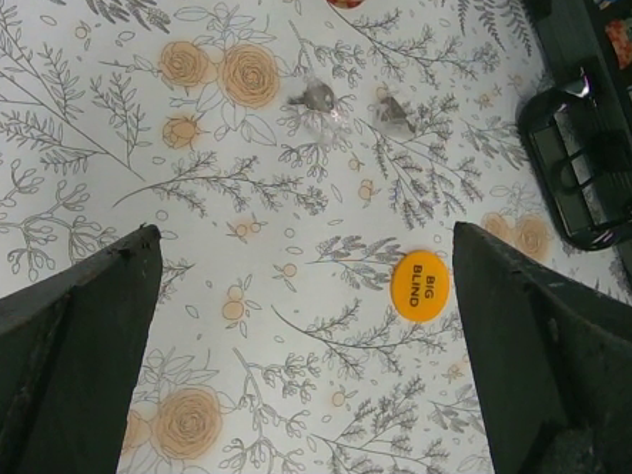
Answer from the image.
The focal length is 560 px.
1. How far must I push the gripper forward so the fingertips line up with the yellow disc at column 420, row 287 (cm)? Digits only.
10.6
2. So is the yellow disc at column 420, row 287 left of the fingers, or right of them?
right
